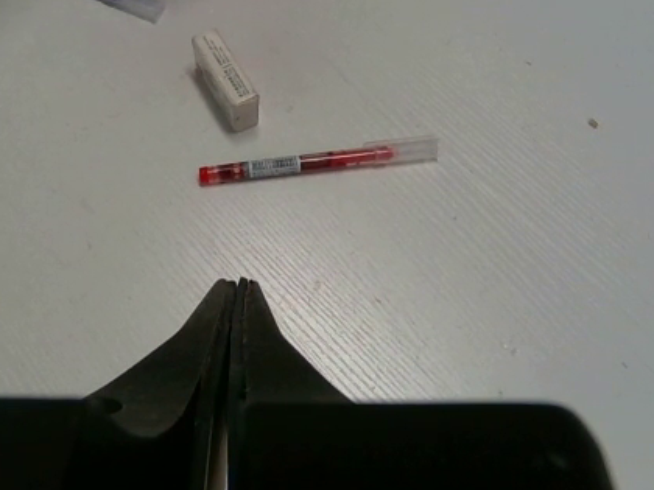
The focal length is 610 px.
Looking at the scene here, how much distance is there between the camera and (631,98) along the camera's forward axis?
1.314 feet

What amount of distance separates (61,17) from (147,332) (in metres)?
0.220

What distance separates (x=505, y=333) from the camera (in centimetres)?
33.4

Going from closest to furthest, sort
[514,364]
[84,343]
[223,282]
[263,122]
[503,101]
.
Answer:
[223,282] → [84,343] → [514,364] → [263,122] → [503,101]

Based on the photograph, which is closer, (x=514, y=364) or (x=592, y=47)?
(x=514, y=364)

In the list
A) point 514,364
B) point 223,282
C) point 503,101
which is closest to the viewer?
point 223,282

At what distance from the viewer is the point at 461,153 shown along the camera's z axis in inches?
14.64

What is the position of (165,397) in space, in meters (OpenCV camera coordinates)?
(-0.021, 0.020, 0.079)

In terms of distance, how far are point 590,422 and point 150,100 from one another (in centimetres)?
30.1

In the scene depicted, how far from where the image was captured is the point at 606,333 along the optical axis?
34.1 cm

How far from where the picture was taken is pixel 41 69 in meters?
0.362

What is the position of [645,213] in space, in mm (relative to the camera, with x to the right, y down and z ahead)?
(183, -18, 371)

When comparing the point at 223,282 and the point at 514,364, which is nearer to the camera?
the point at 223,282

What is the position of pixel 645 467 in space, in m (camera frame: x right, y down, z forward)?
(0.155, 0.109, 0.317)

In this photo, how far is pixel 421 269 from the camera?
1.122 feet

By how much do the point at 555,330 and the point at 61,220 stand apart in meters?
0.275

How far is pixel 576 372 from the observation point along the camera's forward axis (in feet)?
1.086

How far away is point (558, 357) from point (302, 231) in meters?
0.150

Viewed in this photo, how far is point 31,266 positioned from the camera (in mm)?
316

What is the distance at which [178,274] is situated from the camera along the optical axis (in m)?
0.325

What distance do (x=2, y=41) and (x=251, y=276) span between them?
22.6 cm

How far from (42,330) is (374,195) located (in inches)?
7.72

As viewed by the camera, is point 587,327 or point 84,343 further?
point 587,327
